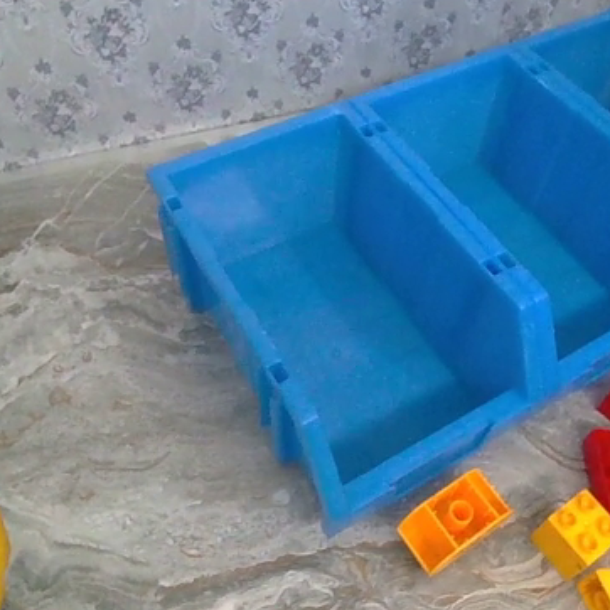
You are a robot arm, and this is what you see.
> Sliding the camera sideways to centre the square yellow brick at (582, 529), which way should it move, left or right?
right
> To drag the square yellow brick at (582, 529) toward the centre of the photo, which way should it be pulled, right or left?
left
